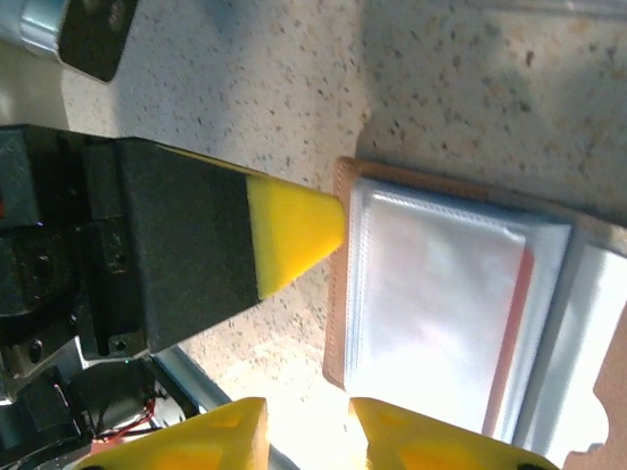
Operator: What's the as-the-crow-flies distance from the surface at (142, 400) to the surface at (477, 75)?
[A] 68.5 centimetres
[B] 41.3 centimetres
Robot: B
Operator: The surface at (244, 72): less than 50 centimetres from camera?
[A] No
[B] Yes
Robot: B
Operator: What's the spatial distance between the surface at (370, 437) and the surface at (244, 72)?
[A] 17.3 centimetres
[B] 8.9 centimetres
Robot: A
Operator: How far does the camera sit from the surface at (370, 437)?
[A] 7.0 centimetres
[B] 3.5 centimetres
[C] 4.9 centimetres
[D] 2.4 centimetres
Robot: A
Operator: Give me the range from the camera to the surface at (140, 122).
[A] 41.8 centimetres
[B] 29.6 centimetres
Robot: B
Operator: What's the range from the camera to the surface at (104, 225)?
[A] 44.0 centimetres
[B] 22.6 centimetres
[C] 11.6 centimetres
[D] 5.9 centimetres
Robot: C
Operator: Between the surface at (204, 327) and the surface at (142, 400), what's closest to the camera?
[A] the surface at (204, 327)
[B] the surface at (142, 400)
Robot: A
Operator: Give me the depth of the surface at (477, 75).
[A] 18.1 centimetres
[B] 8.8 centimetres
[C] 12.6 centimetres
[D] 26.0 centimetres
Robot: C
